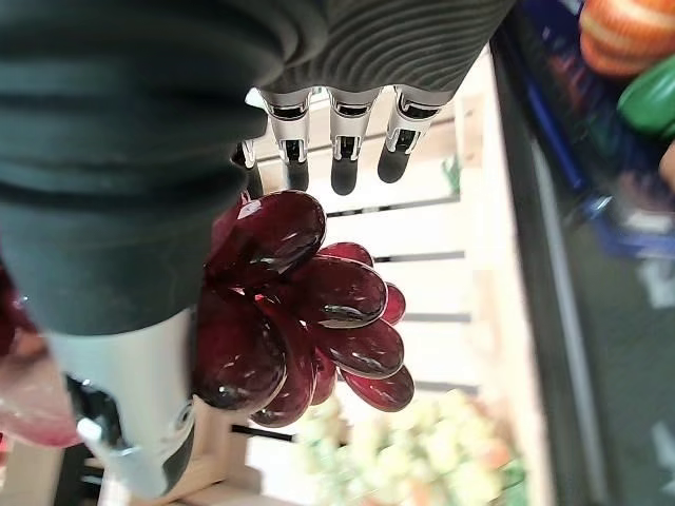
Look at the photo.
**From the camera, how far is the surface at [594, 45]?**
roughly 40.8 centimeters

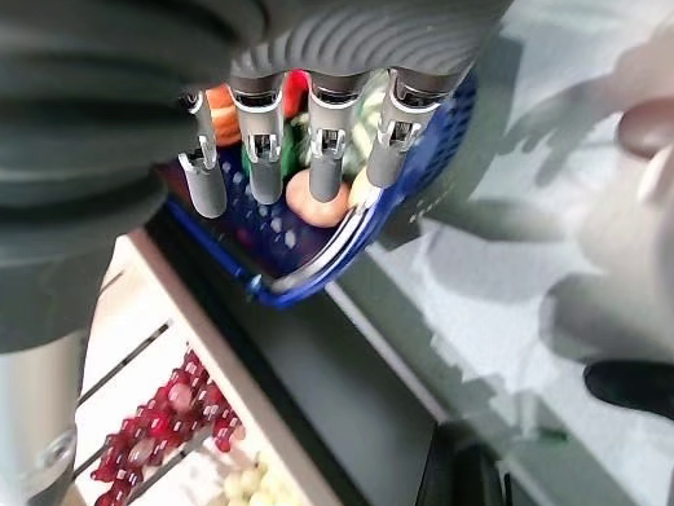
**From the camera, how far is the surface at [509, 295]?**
roughly 69.5 centimeters

